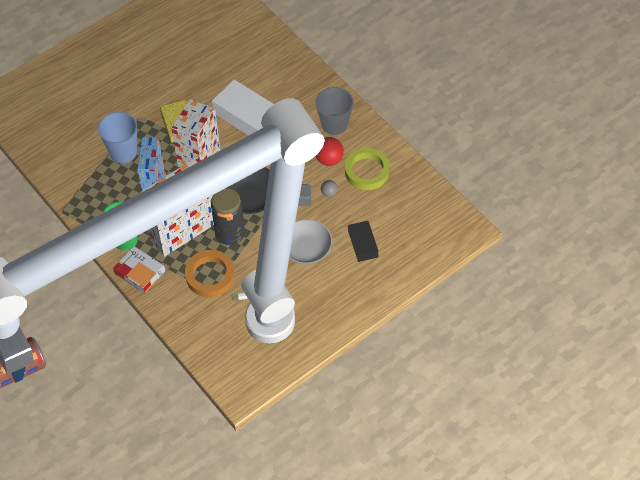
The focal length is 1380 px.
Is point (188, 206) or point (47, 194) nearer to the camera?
point (188, 206)

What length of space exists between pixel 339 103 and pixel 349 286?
1.595 feet

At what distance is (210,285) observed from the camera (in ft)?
10.033

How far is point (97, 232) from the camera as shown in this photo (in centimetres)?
239.8

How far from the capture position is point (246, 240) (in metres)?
3.148

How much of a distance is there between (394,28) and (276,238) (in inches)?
79.31

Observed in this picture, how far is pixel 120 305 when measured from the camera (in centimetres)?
402.8

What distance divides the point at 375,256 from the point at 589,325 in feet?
3.604

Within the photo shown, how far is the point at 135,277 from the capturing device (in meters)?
3.068

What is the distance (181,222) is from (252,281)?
0.869ft

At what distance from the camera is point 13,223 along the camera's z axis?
418.5 centimetres

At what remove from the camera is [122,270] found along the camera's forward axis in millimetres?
3078

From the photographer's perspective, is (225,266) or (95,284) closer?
(225,266)

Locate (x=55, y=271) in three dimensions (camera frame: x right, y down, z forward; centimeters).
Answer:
(-45.9, 5.5, 238.8)

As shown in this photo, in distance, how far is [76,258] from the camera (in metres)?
2.394

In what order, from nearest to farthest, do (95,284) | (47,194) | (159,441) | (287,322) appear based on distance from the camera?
1. (287,322)
2. (47,194)
3. (159,441)
4. (95,284)

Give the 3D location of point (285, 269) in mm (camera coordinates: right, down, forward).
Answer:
(-71, 61, 2825)
